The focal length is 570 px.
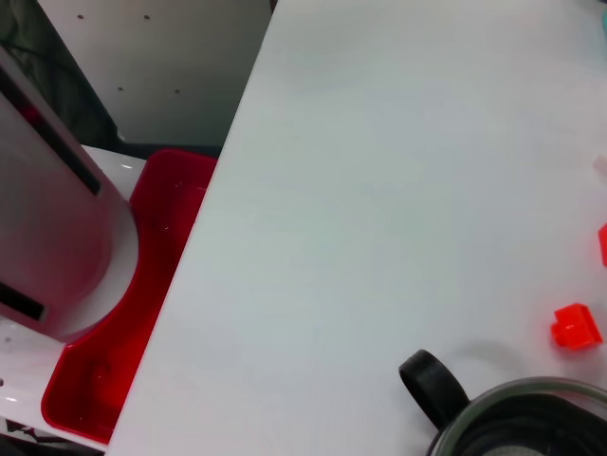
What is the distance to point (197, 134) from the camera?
1.138 metres

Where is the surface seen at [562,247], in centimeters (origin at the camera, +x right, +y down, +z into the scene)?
(10.5, 0.7, 24.1)

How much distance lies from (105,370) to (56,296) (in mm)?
162

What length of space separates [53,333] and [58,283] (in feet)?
0.225

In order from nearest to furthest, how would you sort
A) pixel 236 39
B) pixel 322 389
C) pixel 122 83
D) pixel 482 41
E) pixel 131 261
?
pixel 322 389 < pixel 482 41 < pixel 131 261 < pixel 236 39 < pixel 122 83

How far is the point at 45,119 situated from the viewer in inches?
22.65

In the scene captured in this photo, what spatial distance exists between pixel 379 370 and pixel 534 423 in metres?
0.059

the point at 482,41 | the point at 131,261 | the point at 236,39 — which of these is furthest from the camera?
the point at 236,39

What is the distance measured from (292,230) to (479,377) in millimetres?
97

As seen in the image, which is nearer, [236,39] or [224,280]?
[224,280]

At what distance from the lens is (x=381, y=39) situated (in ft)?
0.955

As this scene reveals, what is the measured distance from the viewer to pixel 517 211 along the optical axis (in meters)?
0.249

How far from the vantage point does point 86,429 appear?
2.375ft

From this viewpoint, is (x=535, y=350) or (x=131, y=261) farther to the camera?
(x=131, y=261)

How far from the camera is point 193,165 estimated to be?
82.2cm

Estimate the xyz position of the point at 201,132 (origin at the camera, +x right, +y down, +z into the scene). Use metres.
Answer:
(-0.211, -0.194, 1.129)

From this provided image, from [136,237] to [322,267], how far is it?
56.2cm

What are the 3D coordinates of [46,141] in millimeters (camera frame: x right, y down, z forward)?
(-266, -92, 588)

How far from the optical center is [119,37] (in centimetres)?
88.6

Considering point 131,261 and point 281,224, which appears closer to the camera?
point 281,224

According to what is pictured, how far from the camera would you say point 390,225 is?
0.250 m

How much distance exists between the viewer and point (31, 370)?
759 mm

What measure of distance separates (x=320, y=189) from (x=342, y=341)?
0.070m
